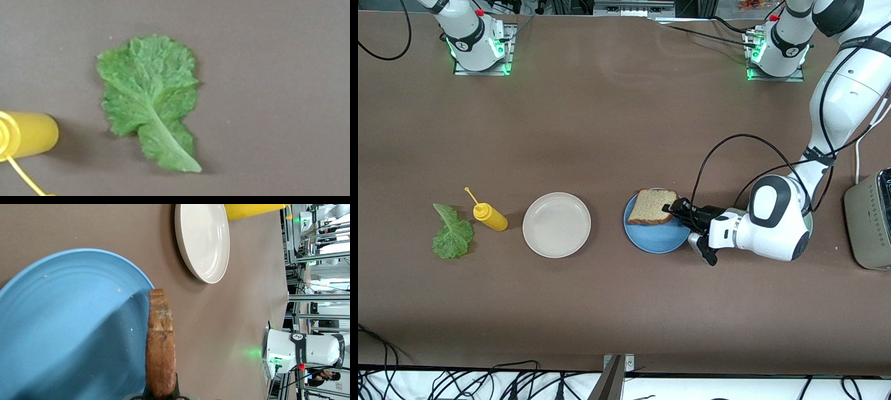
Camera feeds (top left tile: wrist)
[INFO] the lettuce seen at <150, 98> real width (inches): 4.3
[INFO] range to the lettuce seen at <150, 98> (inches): 22.8
